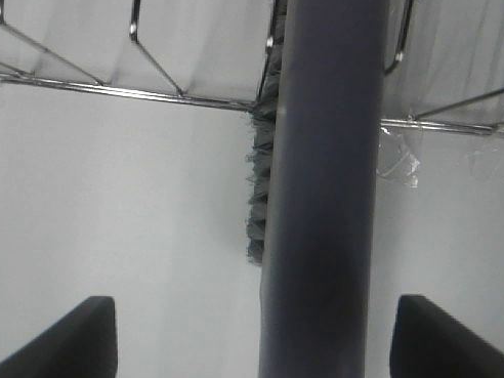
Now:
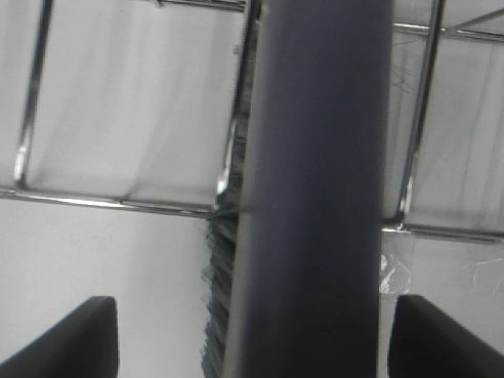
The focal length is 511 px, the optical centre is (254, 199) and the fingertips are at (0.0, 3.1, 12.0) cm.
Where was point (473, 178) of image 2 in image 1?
[476, 78]
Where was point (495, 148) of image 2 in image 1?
[495, 51]
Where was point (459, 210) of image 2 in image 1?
[463, 106]
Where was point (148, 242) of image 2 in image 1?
[203, 132]
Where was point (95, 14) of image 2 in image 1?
out of view
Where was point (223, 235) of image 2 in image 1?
[263, 128]
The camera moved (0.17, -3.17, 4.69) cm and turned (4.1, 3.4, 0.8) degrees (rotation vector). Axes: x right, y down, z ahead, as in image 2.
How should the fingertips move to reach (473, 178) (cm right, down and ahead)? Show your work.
In image 1: (476, 78)
Lens distortion: small
Without the rotation = (476, 78) rotated by (-4.1, -3.4, -0.8) degrees = (437, 116)
Shift in y = 116 - 178 = -62 px
Pixels from centre = 116 - 199 = -83 px
Depth = (focal length * move down - pixels from centre * move ahead) / shift = (511 * (-3.17) - (-83) * 4.69) / (-62) = (-1619.87 - (-389.27)) / (-62) = -1230.6 / (-62) = 19.8 cm
Right of the camera = (x - centre x) * depth / focal length = (473 - 254) * 19.8 / 511 = 8.5 cm
Down from the camera = (y - centre y) * depth / focal length = (178 - 199) * 19.8 / 511 = -0.8 cm
From the fingertips = (right, down, depth) - fingertips = (8.5, -0.8, 19.8) - (0.0, 3.1, 12.0) = (8.5, -3.9, 7.8) cm
Would closing now pinch that exact spot? no
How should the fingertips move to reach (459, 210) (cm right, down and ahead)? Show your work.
In image 1: (463, 106)
Lens distortion: small
Without the rotation = (463, 106) rotated by (-4.1, -3.4, -0.8) degrees = (425, 142)
Shift in y = 142 - 210 = -68 px
Pixels from centre = 142 - 199 = -57 px
Depth = (focal length * move down - pixels from centre * move ahead) / shift = (511 * (-3.17) - (-57) * 4.69) / (-68) = (-1619.87 - (-267.33)) / (-68) = -1352.54 / (-68) = 19.9 cm
Right of the camera = (x - centre x) * depth / focal length = (459 - 254) * 19.9 / 511 = 8.0 cm
Down from the camera = (y - centre y) * depth / focal length = (210 - 199) * 19.9 / 511 = 0.4 cm
From the fingertips = (right, down, depth) - fingertips = (8.0, 0.4, 19.9) - (0.0, 3.1, 12.0) = (8.0, -2.7, 7.9) cm
Would closing now pinch that exact spot? no
